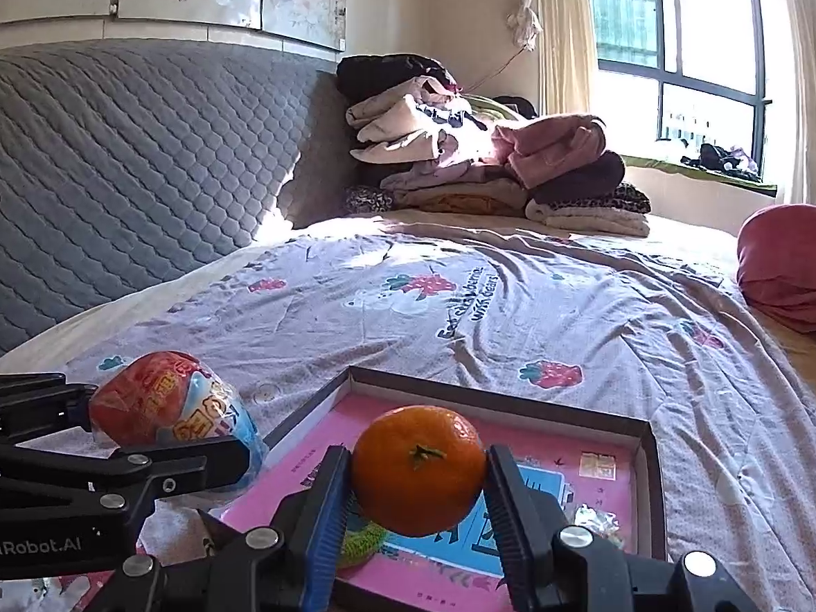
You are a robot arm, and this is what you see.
Query: need width of the tangerine
Use m.
Result: About 0.037 m across.
Query: What's the range from the camera to the tangerine, in m?
Result: Maybe 0.106 m.
